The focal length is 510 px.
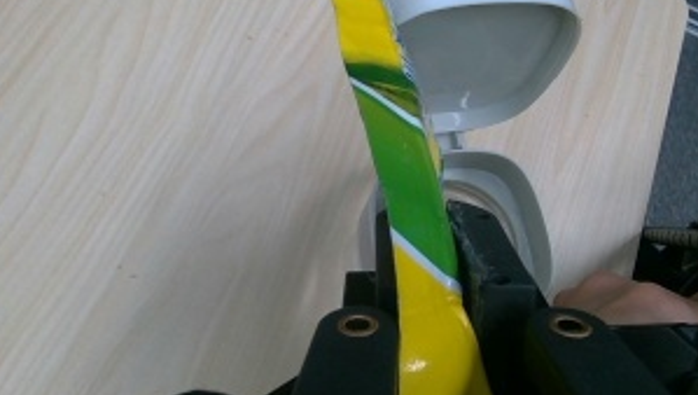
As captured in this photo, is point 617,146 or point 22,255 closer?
point 22,255

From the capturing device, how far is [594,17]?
37.4cm

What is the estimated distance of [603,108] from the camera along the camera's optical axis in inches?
13.73

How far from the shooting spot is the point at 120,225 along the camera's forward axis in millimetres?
300

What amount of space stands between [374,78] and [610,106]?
1.031ft

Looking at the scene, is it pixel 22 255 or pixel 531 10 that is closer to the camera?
pixel 531 10

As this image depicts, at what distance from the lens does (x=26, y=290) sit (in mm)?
285

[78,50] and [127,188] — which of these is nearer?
[127,188]

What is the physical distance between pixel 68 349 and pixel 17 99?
6.07 inches

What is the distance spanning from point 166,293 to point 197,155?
8.4 cm

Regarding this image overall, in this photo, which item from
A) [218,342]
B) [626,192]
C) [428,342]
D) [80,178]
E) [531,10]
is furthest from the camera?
[626,192]

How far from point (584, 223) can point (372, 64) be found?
0.888 feet

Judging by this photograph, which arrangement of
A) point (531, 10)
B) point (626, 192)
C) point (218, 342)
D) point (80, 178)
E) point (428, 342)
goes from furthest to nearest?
point (626, 192) > point (80, 178) > point (218, 342) > point (531, 10) > point (428, 342)

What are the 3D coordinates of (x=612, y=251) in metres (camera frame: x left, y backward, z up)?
(-0.171, -0.315, -0.035)

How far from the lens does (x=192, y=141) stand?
319 millimetres

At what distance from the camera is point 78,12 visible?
1.122 feet

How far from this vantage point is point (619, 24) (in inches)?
14.73

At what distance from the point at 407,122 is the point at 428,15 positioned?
0.244 feet

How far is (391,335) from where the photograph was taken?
7.0cm

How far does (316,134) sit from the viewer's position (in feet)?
1.071

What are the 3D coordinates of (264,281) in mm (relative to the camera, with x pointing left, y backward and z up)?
(48, -295, -48)

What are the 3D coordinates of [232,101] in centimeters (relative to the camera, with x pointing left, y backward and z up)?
(7.3, -33.0, 6.0)

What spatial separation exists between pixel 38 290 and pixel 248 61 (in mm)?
181
